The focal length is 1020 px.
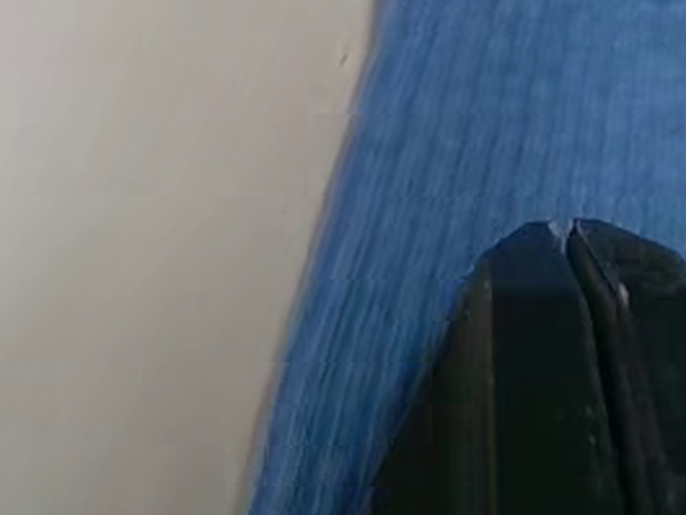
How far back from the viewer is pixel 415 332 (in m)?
0.095

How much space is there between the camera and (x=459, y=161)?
0.104 meters

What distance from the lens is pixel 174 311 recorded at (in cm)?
11.8

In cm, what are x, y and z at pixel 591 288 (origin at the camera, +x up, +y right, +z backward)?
(-0.2, 1.9, -7.6)

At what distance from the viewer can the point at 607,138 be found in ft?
0.341

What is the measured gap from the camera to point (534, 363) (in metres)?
0.069

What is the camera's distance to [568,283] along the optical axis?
0.077 metres

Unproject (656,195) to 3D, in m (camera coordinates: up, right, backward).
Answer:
(0.006, 0.032, -0.101)

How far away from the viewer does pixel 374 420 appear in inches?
3.68

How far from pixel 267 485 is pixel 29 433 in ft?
0.108

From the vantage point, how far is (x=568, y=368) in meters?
0.069

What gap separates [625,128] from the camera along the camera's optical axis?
0.104 meters

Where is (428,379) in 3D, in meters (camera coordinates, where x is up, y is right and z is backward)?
(-0.009, 0.006, -0.077)
